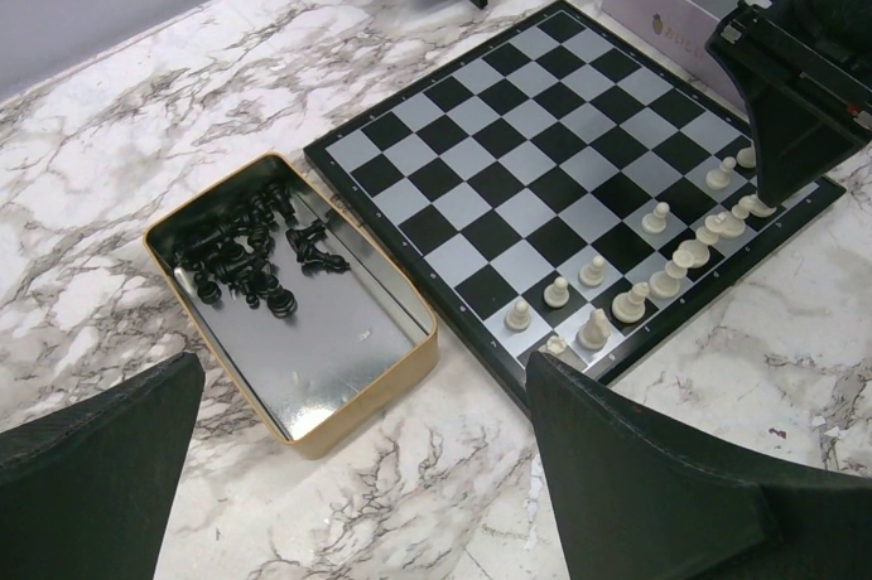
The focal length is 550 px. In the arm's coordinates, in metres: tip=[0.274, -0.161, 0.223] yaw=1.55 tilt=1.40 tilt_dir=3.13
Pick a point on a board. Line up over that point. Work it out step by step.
Board: pixel (504, 169)
Going straight down, the gripper lands at: (406, 498)
Offset right in the picture: about 0.082 m
Offset up in the picture: about 0.230 m
Picture right, in the arm's axes = (cos(yaw), sin(yaw)) = (cos(1.55), sin(1.55)) = (0.021, 1.000)
Picture up, in the arm's axes = (-sin(yaw), cos(yaw)) = (-1.000, 0.021)
Move = offset right * picture right + offset up * picture up = 0.082 * (0.021, 1.000) + 0.230 * (-1.000, 0.021) = (-0.228, 0.087) m
New position = tip + move = (0.274, -0.161) + (-0.228, 0.087) = (0.046, -0.074) m
Length of the move = sqrt((-0.228)^2 + 0.087^2) = 0.244 m
Already lined up (within 0.02 m)? 0.244 >= 0.02, so no
